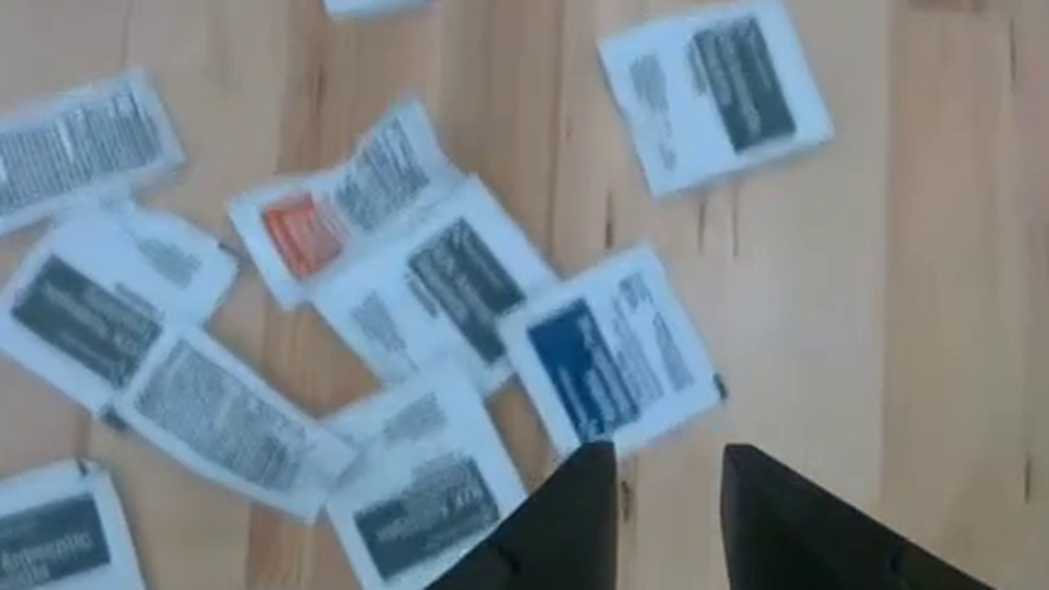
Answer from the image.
[request] Starting at the middle of the photo, does the path to the white printed packet seen at column 721, row 105 head towards or away from the right border? Answer in JSON.
[reply] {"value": "towards"}
[request] To hold on to the white printed packet seen at column 721, row 105 for as long as possible while panning, which way should the camera go, left or right? Answer in JSON.
[reply] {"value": "right"}
